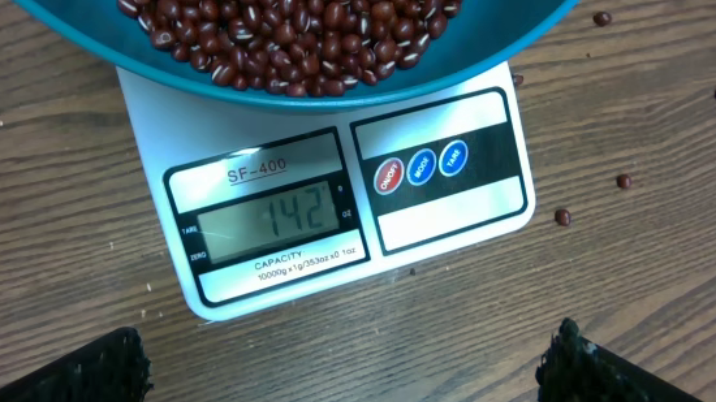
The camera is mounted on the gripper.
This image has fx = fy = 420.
**At what distance from the camera does the small flat white square scale seen at (x=327, y=216) appear?**
That's 169 millimetres.

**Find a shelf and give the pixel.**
The camera can't see the shelf from here.

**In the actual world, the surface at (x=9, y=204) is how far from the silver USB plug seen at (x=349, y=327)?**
No silver USB plug in view, so I can't say.

